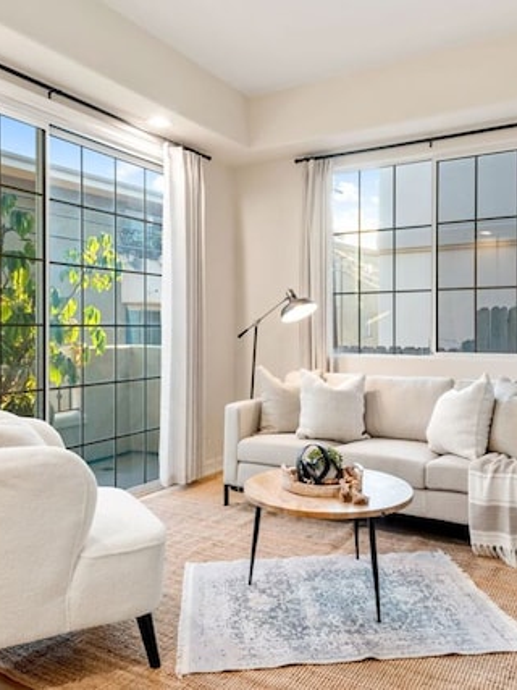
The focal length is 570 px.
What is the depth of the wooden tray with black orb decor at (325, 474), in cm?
250.0
